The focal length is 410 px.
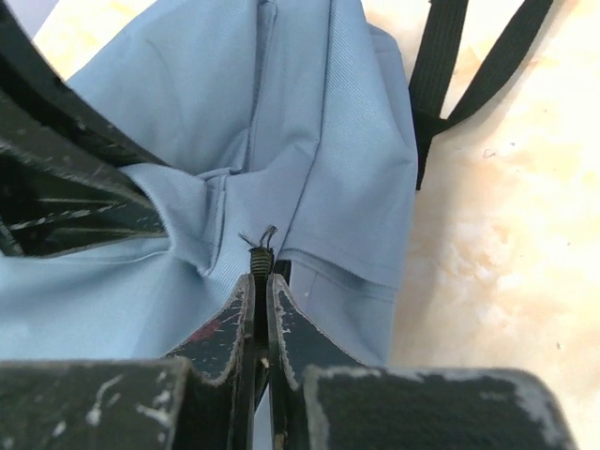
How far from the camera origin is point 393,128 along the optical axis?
0.213 m

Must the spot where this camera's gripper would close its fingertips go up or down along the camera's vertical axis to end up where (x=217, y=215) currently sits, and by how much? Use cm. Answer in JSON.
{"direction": "up", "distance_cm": 2.6}

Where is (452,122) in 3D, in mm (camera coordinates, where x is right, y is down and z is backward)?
(94, -64, -258)

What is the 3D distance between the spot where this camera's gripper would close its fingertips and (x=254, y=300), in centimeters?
3.1

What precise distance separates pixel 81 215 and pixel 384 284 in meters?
0.144

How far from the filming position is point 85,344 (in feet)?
0.650

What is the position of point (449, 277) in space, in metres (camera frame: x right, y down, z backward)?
(0.088, 0.031, -0.244)

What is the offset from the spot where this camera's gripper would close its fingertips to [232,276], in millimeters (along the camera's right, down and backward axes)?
(-17, 1, -32)

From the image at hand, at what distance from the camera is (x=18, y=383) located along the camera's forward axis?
0.101ft

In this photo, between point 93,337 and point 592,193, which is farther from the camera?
point 592,193

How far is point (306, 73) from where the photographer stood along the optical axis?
22.4cm

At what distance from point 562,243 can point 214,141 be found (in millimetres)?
198

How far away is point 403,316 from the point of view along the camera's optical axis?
0.248 meters

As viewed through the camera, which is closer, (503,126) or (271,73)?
(271,73)

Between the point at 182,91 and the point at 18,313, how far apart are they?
16.2 cm

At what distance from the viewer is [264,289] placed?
0.131 m

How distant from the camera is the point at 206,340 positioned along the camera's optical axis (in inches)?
3.38

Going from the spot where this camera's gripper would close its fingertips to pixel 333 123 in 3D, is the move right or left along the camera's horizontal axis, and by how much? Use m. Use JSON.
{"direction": "right", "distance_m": 0.031}

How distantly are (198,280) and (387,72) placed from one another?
0.158 metres

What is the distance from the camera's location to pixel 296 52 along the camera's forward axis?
8.76 inches

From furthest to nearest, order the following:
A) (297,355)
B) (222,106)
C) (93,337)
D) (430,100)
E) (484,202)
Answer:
(430,100) > (484,202) > (222,106) > (93,337) > (297,355)

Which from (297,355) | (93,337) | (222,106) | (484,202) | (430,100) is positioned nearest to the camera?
(297,355)

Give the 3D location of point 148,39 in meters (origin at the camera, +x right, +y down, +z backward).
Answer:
(-0.092, -0.113, -0.241)

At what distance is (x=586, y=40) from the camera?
25.2 centimetres

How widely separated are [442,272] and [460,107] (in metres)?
0.107

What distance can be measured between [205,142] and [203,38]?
0.055 metres
